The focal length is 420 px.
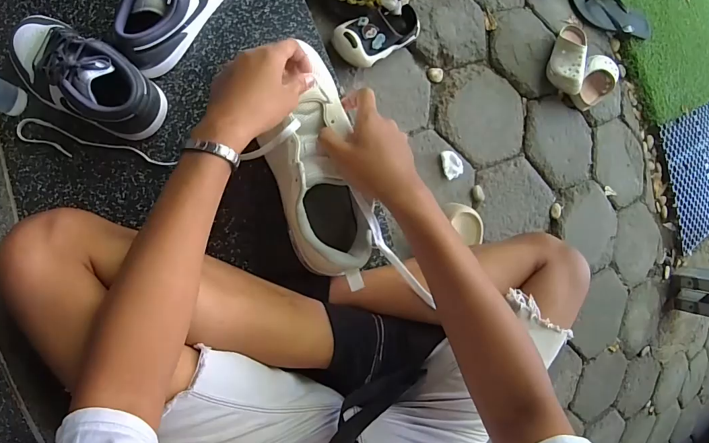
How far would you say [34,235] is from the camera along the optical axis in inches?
11.39

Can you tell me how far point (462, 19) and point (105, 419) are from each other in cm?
84.9

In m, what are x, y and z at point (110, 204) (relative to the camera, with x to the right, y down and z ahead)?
(-0.318, -0.023, 0.477)

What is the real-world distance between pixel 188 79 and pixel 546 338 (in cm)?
57.2

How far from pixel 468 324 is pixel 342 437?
6.40 inches

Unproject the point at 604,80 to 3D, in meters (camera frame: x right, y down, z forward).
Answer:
(0.593, -0.320, 0.796)

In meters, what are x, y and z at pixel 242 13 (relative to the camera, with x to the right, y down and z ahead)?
(-0.146, -0.293, 0.514)

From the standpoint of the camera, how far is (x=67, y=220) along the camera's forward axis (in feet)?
1.029

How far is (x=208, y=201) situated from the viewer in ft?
1.083

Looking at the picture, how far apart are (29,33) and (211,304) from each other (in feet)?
1.484

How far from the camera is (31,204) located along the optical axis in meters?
0.450

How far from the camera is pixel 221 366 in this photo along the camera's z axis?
369 mm

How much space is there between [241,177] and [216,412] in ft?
0.974

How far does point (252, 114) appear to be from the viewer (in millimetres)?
357

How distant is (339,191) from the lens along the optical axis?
0.524m

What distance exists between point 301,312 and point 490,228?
47.9cm

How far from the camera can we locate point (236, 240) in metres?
0.519

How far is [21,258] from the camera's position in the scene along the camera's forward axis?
27.7cm
